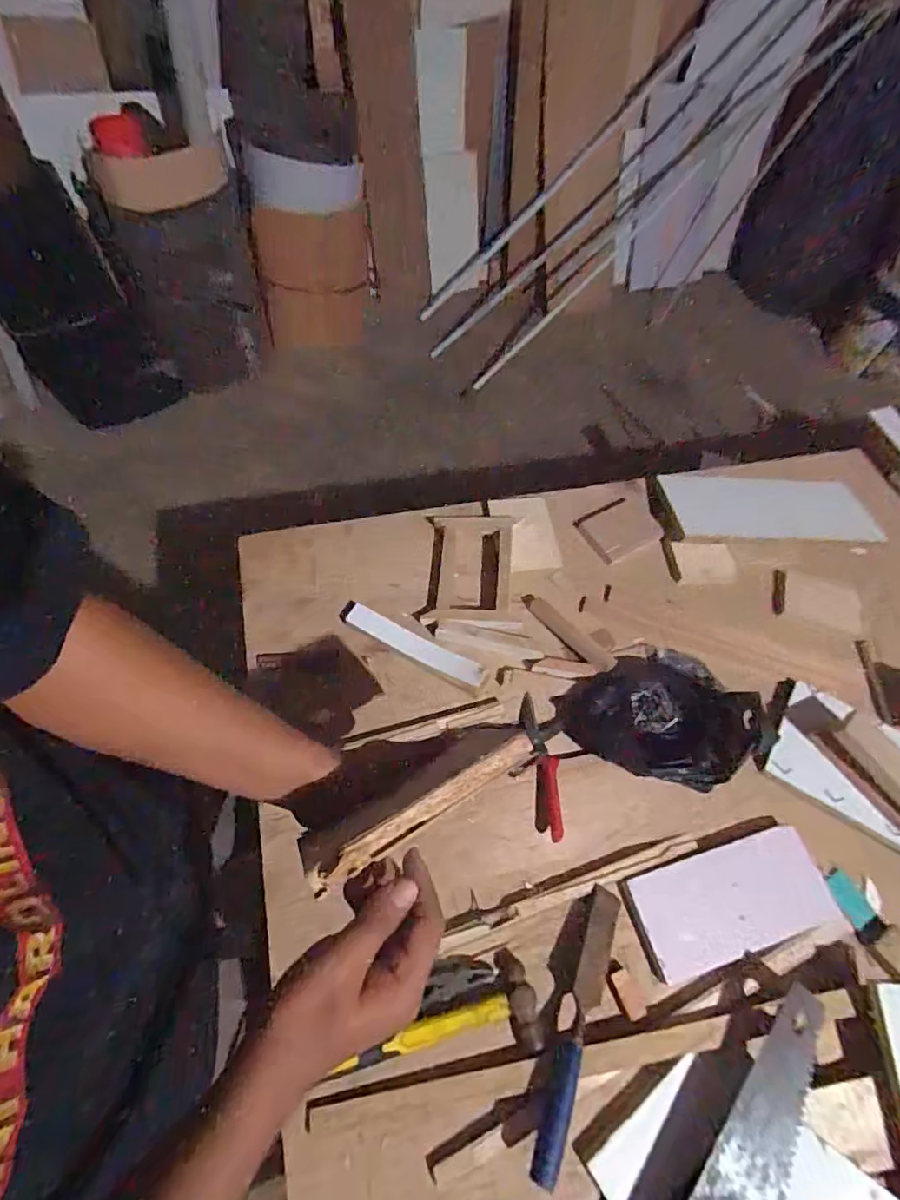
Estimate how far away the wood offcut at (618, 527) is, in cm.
84.7
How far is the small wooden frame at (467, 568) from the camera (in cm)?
78.6
